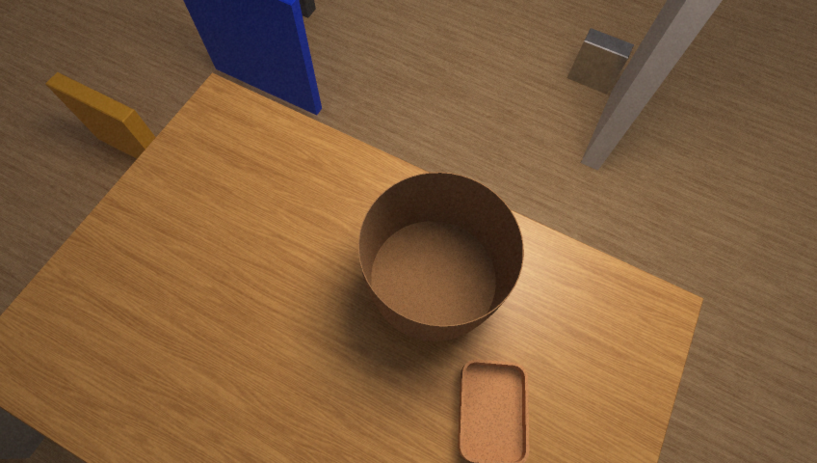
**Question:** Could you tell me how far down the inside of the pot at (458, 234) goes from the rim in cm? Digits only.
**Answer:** 15.7

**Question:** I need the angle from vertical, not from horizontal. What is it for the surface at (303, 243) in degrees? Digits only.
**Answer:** 90

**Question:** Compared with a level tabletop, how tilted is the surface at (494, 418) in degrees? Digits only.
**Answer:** 0

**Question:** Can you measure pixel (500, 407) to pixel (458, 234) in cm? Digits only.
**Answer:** 30.2

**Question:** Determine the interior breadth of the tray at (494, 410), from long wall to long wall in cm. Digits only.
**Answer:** 9.5

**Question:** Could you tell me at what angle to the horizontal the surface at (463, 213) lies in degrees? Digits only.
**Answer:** 85

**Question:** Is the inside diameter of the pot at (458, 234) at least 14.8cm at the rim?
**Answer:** yes

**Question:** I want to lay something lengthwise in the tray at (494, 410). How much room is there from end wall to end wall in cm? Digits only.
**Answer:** 14.1

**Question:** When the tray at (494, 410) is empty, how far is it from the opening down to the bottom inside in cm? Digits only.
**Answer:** 2.2

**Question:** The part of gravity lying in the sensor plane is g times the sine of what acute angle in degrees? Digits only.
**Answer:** 24

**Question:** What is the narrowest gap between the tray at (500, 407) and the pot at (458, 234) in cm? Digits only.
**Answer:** 4.1

